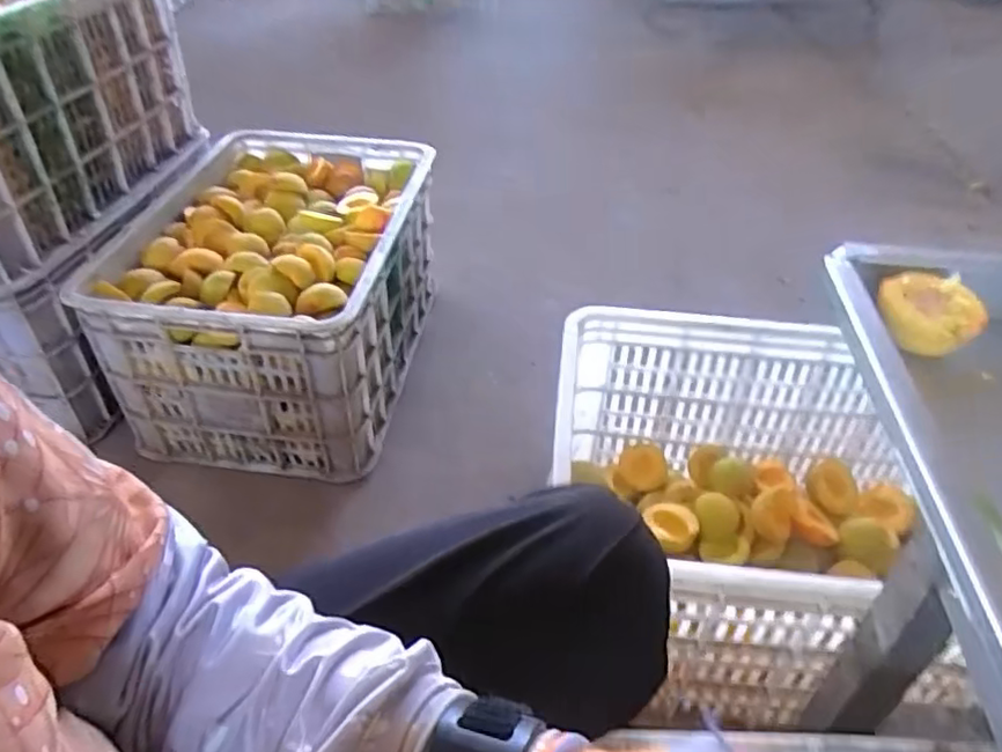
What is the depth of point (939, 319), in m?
0.534
